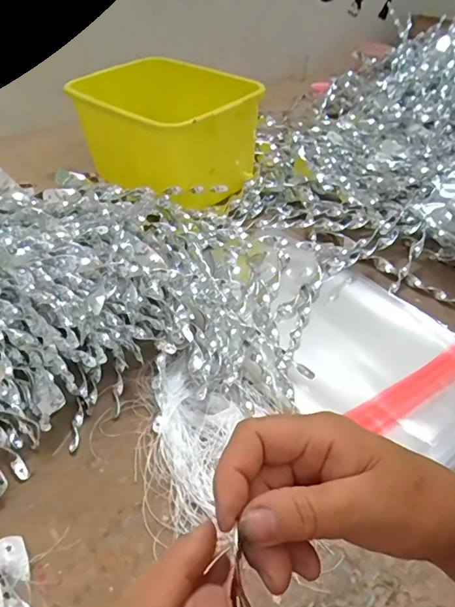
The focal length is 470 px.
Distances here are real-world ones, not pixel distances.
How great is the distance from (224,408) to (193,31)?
1696mm

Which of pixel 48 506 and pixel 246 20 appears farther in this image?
pixel 246 20

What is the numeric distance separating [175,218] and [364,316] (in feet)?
1.10

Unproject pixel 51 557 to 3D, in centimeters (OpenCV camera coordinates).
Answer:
(-14.6, 21.0, 38.9)

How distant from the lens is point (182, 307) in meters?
0.59

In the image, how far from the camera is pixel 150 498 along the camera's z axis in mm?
432

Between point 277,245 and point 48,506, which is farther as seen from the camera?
point 277,245

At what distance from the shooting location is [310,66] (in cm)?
173.3

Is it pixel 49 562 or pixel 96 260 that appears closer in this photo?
pixel 49 562

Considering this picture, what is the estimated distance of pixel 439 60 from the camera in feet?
3.95

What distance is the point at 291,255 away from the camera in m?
0.74

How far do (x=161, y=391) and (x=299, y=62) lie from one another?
1590 millimetres

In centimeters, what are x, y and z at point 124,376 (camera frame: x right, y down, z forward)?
(-12.1, 8.5, 55.0)

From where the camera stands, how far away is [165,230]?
72.1cm

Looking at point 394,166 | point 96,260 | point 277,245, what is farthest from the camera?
point 394,166

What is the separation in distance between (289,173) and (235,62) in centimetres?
108.2

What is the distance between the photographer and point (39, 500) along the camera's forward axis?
431 mm

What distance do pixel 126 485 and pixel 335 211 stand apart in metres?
0.56

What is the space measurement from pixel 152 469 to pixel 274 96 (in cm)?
168.9

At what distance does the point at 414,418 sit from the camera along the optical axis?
1.649 ft

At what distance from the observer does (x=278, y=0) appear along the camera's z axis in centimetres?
159.8

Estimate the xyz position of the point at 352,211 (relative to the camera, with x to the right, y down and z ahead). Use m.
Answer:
(0.219, -0.161, 0.819)

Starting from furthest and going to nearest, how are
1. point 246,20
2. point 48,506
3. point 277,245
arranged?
point 246,20 > point 277,245 > point 48,506
